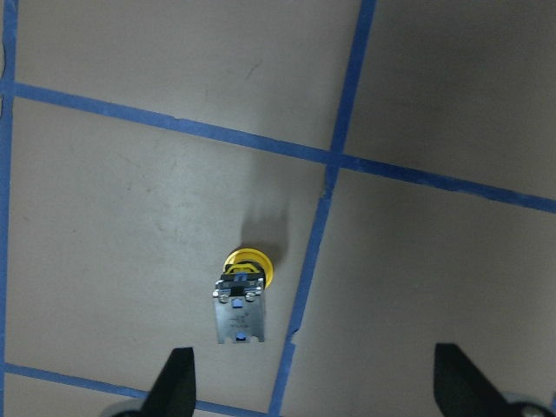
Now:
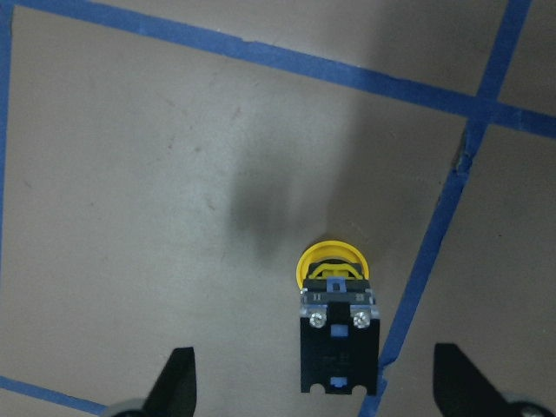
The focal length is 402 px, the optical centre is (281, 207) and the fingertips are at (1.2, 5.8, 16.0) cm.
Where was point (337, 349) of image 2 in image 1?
[237, 315]
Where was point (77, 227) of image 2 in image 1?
[64, 248]
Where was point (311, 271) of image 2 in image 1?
[226, 269]
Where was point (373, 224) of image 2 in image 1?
[273, 236]
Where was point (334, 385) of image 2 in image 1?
[238, 337]
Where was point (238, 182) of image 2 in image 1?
[178, 212]
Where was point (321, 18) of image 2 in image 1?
[224, 104]
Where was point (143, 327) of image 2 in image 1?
[117, 317]
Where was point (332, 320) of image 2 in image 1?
[233, 297]
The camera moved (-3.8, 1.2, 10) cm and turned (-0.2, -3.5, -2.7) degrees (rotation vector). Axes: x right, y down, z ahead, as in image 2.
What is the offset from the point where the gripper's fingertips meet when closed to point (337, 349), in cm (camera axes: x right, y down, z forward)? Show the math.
Match in image 1: (237, 315)
Lens distortion: small
With the camera's turn undone = (237, 315) rotated by (0.2, 3.5, 2.7) degrees = (257, 311)
Parallax in x = 257 - 337 = -80 px
Pixels from centre = 257 - 281 = -24 px
Depth = (focal length * move right - pixels from centre * move ahead) / parallax = (402 * (-3.8) - (-24) * 10) / (-80) = (-1527.6 - (-240)) / (-80) = -1287.6 / (-80) = 16.1 cm
Right of the camera = (x - centre x) * depth / focal length = (337 - 281) * 16.1 / 402 = 2.2 cm
Down from the camera = (y - centre y) * depth / focal length = (349 - 207) * 16.1 / 402 = 5.7 cm
From the fingertips = (right, down, depth) - fingertips = (2.2, 5.7, 16.1) - (1.2, 5.8, 16.0) = (1.0, -0.1, 0.1) cm
Between the fingers? yes
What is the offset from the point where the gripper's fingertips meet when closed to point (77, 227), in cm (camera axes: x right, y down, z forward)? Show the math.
Match in image 1: (64, 248)
Lens distortion: small, but the parallax is too slight for a reliable depth
Estimated depth: about 22.9 cm
Right of the camera = (x - centre x) * depth / focal length = (77 - 281) * 22.9 / 402 = -11.6 cm
Down from the camera = (y - centre y) * depth / focal length = (227 - 207) * 22.9 / 402 = 1.1 cm
From the fingertips = (right, down, depth) - fingertips = (-11.6, 1.1, 22.9) - (1.2, 5.8, 16.0) = (-12.8, -4.7, 6.9) cm
Between the fingers? no
